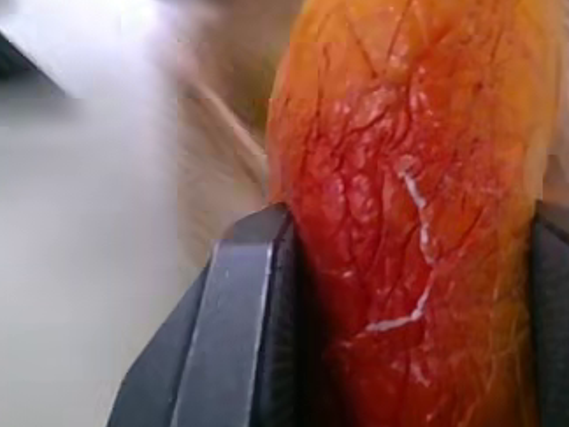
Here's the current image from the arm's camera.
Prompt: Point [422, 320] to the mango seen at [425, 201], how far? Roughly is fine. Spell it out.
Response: Thirteen millimetres

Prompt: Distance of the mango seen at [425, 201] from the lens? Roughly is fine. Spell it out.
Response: Seventy-seven millimetres

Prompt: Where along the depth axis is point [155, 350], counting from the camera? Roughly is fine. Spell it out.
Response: Sixty-seven millimetres

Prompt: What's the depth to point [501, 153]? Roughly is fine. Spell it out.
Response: Seventy-nine millimetres

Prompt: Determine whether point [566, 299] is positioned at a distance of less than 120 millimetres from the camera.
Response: Yep

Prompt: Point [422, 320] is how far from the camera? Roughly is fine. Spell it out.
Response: Seventy-five millimetres

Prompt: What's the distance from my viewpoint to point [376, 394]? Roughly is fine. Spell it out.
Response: Seventy-five millimetres

